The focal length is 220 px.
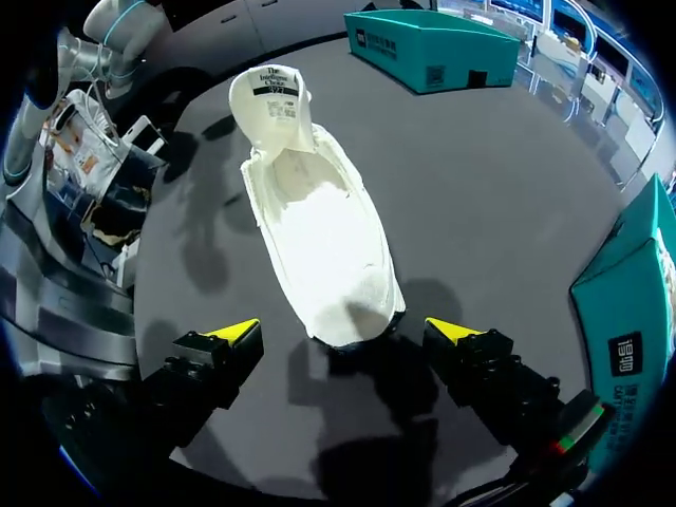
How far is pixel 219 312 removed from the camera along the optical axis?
224mm

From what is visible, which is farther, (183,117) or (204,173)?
(183,117)

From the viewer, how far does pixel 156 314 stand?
238 mm

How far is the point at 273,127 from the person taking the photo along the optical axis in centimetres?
15.5

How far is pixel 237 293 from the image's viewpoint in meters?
0.231

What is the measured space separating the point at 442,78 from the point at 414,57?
2.70 inches

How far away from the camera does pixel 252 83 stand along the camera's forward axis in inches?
4.71

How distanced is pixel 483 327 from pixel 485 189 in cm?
16.3

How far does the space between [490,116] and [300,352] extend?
1.491ft

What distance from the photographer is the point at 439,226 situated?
222 millimetres

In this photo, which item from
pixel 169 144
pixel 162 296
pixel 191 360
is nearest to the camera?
pixel 191 360

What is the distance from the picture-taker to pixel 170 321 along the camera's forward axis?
23.0cm

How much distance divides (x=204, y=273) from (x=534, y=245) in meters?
0.409

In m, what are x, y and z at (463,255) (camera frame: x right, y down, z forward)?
(0.122, 0.012, 0.205)

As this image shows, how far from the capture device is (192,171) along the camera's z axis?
0.358m

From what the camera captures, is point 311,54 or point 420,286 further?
point 311,54

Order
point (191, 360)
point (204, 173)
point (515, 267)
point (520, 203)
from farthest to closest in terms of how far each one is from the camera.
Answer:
point (204, 173)
point (520, 203)
point (515, 267)
point (191, 360)

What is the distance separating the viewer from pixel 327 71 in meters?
0.444

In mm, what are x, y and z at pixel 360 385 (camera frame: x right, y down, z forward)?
(16, 128, 172)

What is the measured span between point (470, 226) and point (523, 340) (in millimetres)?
138

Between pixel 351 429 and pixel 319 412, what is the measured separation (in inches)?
1.36

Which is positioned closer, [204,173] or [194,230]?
[194,230]

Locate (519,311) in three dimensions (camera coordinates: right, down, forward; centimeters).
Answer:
(17.8, 6.9, 16.7)
